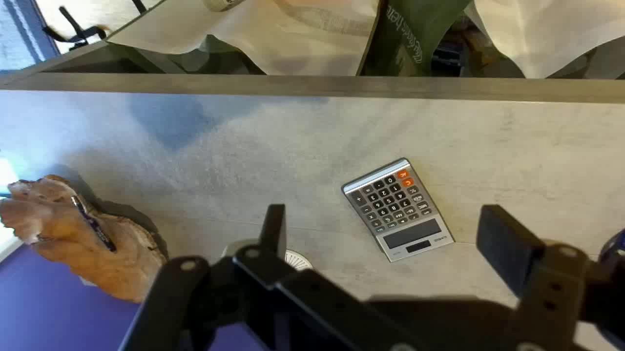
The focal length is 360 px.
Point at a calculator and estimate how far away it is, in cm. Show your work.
Pixel: (387, 195)
Edge pixels: (370, 230), (428, 195)
Apparent size = √((428 - 370)² + (230 - 195)²) = 68 px
Physical size ≈ 10.1 cm
Distance from the camera = focal length × physical size / apparent size = 360 × 10.1 / 68 = 53.5 cm
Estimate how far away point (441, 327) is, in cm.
8.5
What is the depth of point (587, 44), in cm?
40.0
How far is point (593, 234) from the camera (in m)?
0.48
